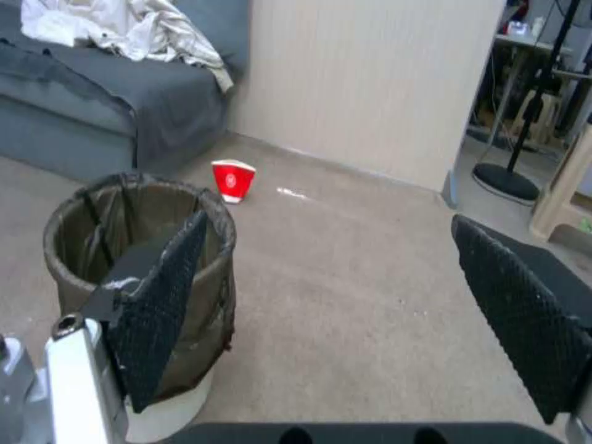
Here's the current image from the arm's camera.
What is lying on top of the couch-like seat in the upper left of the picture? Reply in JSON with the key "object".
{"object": "crumpled white cloth"}
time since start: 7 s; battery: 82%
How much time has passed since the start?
7 seconds have passed since the start.
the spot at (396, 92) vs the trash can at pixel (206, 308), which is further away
the spot at (396, 92)
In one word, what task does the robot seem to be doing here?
Cleaning
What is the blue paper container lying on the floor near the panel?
It's red and white, not blue.
